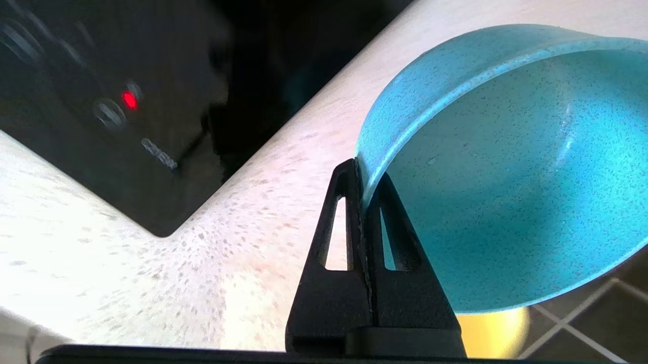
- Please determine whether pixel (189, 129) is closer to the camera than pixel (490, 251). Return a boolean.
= false
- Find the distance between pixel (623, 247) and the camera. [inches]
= 5.1
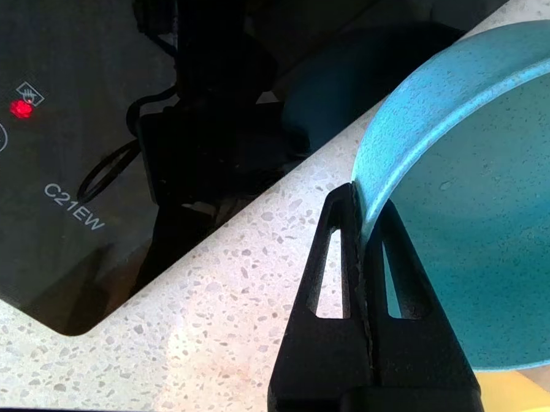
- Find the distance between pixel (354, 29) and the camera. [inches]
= 5.3
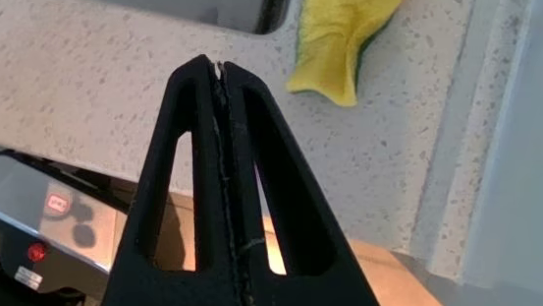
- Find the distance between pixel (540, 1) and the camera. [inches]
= 13.4
